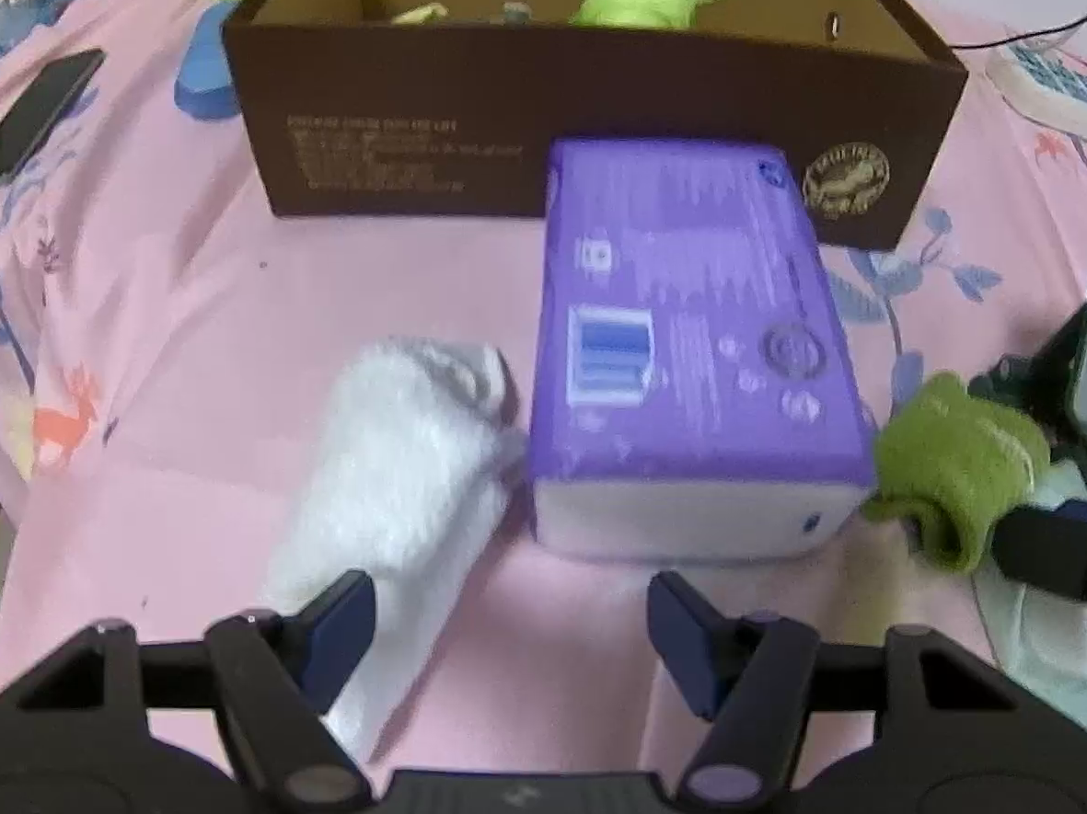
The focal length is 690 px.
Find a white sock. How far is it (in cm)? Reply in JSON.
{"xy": [405, 469], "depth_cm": 18.0}
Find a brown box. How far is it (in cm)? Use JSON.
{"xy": [598, 110], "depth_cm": 25.3}
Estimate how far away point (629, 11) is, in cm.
25.6
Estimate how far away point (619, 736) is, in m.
0.196
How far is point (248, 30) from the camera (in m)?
0.227
